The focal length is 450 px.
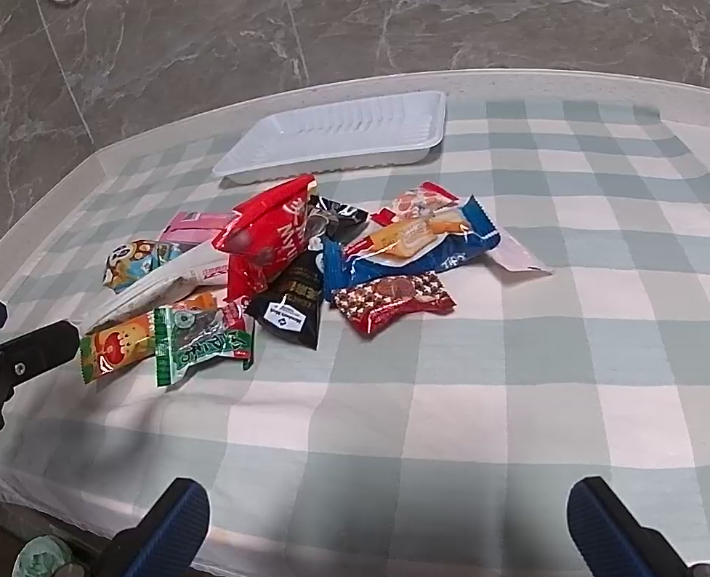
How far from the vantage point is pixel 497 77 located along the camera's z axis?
55.6cm

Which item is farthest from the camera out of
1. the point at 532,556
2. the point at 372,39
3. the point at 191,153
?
the point at 191,153

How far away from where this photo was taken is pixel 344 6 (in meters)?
0.547

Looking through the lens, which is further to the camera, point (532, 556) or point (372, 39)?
point (372, 39)

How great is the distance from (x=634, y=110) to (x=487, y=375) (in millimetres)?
520

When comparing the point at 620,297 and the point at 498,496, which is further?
the point at 620,297

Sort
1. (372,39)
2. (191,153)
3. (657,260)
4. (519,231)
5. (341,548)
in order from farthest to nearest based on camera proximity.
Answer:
(191,153), (372,39), (519,231), (657,260), (341,548)

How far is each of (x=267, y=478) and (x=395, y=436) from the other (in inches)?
2.96

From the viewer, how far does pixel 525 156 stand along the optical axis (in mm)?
454

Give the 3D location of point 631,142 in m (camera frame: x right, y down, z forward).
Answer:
(0.336, -0.195, 0.456)

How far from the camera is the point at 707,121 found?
1.580 feet

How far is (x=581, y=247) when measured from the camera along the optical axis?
12.61 inches

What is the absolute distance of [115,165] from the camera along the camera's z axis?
788mm

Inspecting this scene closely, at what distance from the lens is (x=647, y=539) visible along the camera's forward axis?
0.064m

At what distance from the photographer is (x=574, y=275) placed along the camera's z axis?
0.980 ft

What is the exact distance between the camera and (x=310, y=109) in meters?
0.640

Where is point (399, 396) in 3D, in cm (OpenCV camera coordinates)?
(2.6, 6.2, 25.1)

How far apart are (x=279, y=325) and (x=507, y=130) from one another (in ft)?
1.298

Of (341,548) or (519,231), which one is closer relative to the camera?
(341,548)

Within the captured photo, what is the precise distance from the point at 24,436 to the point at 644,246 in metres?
0.553

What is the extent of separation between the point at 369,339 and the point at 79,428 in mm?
236

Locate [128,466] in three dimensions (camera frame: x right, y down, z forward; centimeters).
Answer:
(-15.3, 11.2, 25.1)

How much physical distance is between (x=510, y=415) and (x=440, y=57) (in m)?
0.535
